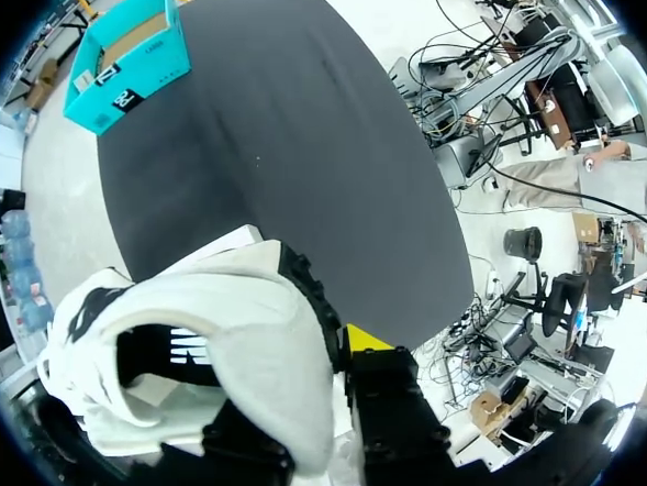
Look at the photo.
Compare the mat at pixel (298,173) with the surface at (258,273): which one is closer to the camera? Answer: The surface at (258,273).
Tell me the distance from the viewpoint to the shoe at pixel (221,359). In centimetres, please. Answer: 6.2 centimetres.
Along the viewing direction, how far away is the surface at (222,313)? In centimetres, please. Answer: 7.3 centimetres.
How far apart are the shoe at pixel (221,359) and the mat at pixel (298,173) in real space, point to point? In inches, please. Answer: 15.1 inches.
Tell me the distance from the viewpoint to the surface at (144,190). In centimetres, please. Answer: 35.5 centimetres.
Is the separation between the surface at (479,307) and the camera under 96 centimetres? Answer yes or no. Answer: No.
